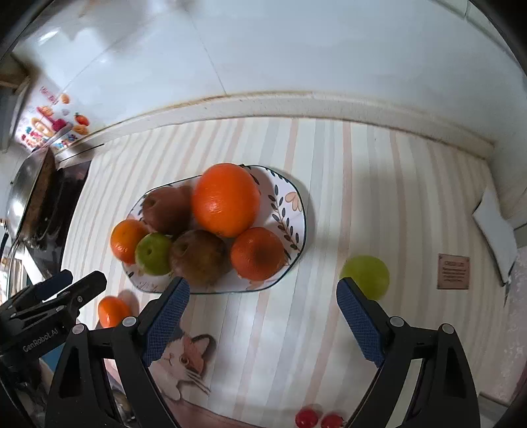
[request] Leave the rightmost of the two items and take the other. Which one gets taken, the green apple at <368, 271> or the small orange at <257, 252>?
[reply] the small orange
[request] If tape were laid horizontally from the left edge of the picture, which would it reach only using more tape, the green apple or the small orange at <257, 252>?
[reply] the green apple
